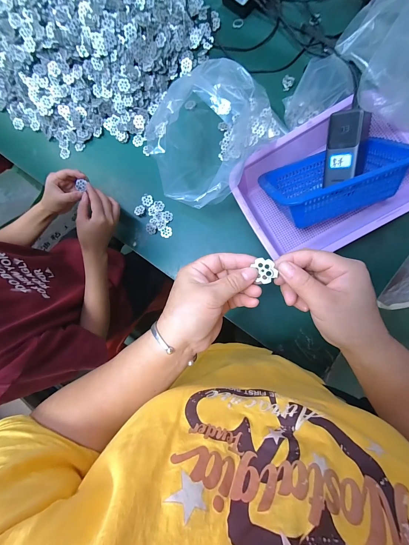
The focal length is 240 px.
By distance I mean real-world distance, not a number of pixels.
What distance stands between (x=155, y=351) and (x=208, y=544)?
13.0 cm

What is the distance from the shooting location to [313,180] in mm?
495

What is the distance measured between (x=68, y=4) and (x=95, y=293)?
552 millimetres

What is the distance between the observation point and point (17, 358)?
1.047 ft

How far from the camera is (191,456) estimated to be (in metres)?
0.155

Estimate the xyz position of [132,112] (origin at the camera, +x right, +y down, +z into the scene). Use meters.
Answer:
(-0.163, -0.360, 0.547)

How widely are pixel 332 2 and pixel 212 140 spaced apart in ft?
1.225

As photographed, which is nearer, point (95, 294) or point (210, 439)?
point (210, 439)

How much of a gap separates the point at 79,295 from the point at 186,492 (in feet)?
1.583

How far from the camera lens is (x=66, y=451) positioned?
7.75 inches

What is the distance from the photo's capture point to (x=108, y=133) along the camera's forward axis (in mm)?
576

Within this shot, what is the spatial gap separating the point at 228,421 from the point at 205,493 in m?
0.050

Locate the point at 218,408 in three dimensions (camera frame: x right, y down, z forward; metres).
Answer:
(0.011, 0.108, 0.193)

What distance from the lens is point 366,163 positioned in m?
0.453

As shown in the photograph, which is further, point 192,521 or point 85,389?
point 85,389

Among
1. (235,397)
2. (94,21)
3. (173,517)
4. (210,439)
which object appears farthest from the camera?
(94,21)

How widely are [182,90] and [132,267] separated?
0.466 m

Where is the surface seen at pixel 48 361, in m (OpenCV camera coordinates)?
(-0.243, 0.139, 0.378)

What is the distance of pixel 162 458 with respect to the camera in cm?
15.1

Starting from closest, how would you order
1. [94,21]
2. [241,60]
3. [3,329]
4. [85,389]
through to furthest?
1. [85,389]
2. [3,329]
3. [94,21]
4. [241,60]

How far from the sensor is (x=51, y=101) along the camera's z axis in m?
0.544

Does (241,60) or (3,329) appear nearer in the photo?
(3,329)

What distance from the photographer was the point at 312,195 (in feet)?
1.242
